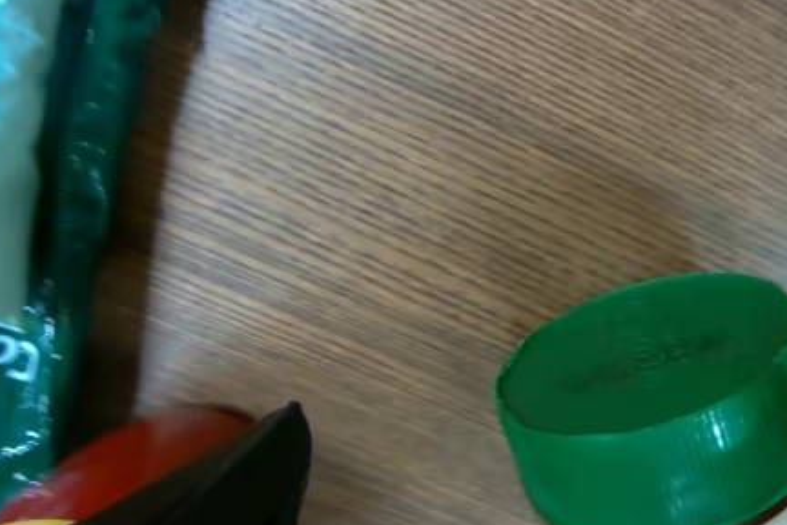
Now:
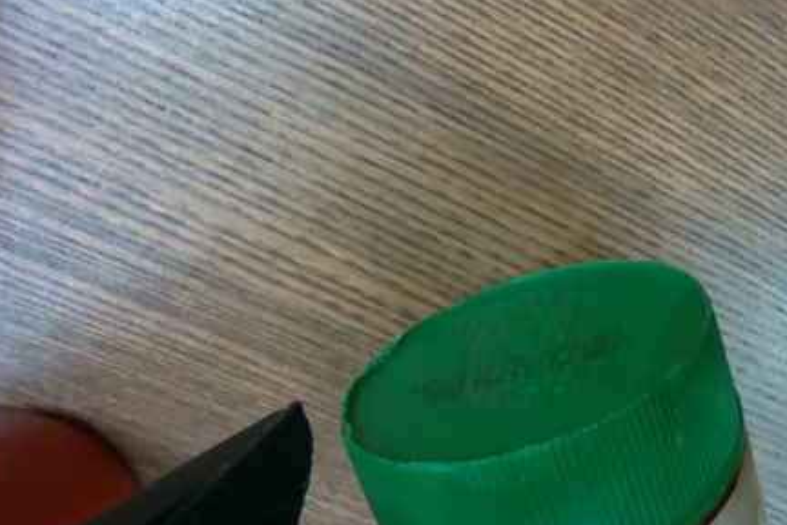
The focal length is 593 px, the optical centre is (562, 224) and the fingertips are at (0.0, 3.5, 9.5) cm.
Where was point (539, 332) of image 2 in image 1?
[651, 335]
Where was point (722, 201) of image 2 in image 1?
out of view
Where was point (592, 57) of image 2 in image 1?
[676, 101]
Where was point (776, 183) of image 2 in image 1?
out of view
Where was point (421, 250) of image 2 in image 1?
[530, 269]
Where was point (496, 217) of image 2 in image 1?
[593, 239]
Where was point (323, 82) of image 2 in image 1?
[450, 131]
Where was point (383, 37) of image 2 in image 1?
[499, 91]
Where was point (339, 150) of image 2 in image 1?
[463, 186]
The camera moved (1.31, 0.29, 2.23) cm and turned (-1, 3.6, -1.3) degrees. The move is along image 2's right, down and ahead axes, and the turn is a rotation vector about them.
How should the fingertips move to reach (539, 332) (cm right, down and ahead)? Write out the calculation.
Same point in image 1: (651, 335)
Lens distortion: small
With the camera's turn undone = (651, 335) rotated by (1, -3.6, 1.3) degrees = (611, 325)
Parallax in x = 611 - 539 = 72 px
Pixels from centre = 611 - 562 = 49 px
Depth = (focal length × move right - pixels from centre × move ahead) / parallax = (593 × 1.31 - 49 × 2.23) / 72 = (776.83 - 109.27) / 72 = 667.56 / 72 = 9.3 cm
Right of the camera = (x - centre x) × depth / focal length = (539 - 562) × 9.3 / 593 = -0.4 cm
Down from the camera = (y - centre y) × depth / focal length = (332 - 224) × 9.3 / 593 = 1.7 cm
From the fingertips = (right, down, depth) - fingertips = (-0.4, 1.7, 9.3) - (0.0, 3.5, 9.5) = (-0.4, -1.8, -0.2) cm
Between the fingers? maybe
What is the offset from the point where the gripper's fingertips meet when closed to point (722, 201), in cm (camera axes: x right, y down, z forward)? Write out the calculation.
Same point in image 1: out of view, so can't triangulate
Estimated depth ≈ 13.6 cm
Right of the camera = (x - centre x) × depth / focal length = (722 - 562) × 13.6 / 593 = 3.7 cm
Down from the camera = (y - centre y) × depth / focal length = (201 - 224) × 13.6 / 593 = -0.5 cm
From the fingertips = (right, down, depth) - fingertips = (3.7, -0.5, 13.6) - (0.0, 3.5, 9.5) = (3.7, -4.0, 4.1) cm
Between the fingers? no
